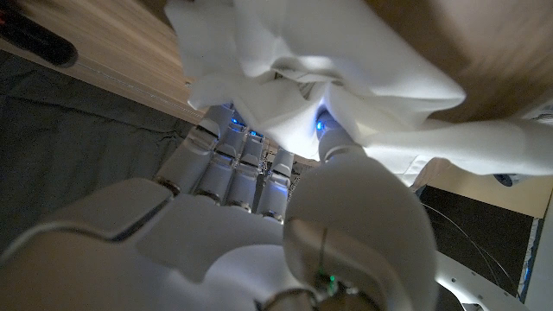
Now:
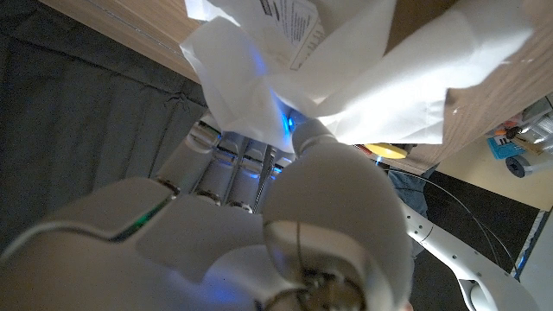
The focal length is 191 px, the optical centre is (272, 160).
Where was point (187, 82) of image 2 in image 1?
[180, 122]
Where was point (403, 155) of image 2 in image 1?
hidden
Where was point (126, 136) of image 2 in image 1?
[118, 178]
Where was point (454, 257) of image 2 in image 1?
[453, 280]
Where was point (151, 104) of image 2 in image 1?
[144, 145]
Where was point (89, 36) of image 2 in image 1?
[84, 88]
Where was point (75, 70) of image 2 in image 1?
[69, 120]
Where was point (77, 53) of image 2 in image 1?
[72, 104]
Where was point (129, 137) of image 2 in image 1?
[121, 179]
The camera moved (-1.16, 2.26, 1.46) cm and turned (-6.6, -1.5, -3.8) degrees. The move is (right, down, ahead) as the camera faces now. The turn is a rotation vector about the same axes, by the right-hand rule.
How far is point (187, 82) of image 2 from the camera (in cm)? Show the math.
Match in image 1: (180, 122)
Lens distortion: small, but non-square pixels can throw off triangulation
Depth by eye ≈ 74.3 cm
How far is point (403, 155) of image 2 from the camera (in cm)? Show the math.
Match in image 1: hidden, so can't triangulate
Depth by eye ≈ 32.4 cm
